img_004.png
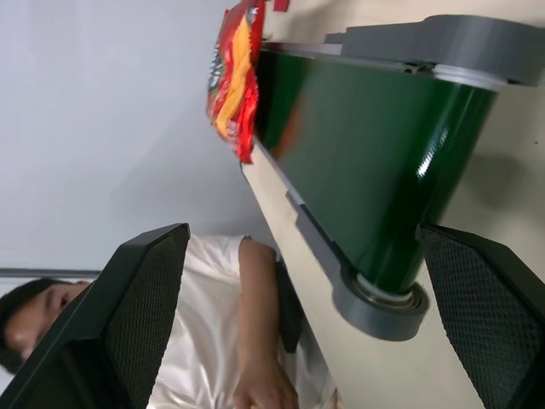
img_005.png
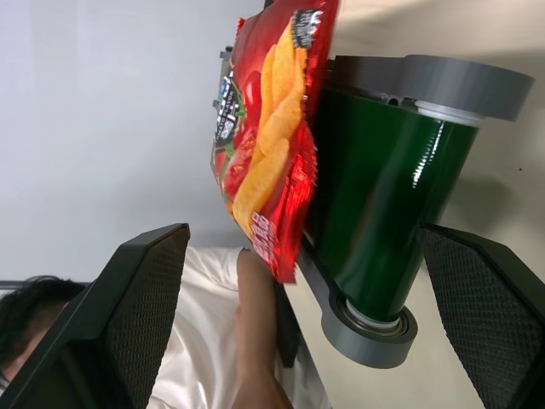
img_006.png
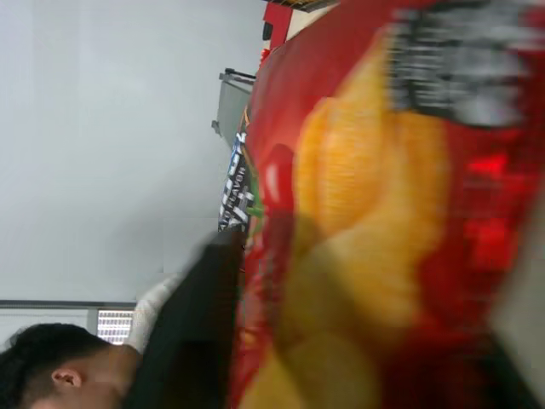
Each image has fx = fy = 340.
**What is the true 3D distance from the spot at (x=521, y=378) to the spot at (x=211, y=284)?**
6.3 centimetres

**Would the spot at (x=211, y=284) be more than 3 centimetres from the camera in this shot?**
yes

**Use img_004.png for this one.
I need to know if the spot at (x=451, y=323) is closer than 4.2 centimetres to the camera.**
no

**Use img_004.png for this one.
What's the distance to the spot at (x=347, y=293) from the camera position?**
11.8 centimetres

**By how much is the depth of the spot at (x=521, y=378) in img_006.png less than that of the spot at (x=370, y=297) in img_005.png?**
4.8 centimetres

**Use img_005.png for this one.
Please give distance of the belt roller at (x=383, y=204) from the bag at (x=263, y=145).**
6.1 centimetres

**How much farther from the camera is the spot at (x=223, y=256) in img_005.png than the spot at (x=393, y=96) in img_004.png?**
74.9 centimetres

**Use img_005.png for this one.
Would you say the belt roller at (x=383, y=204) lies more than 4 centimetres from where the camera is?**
yes

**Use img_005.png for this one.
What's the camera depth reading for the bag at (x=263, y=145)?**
14.2 centimetres

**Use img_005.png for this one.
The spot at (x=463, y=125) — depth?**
8.6 centimetres

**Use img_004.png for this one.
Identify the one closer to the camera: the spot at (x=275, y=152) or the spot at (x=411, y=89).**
the spot at (x=411, y=89)

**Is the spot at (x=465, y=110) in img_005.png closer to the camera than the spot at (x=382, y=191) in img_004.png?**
yes

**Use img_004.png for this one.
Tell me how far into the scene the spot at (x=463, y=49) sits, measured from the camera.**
8.6 centimetres

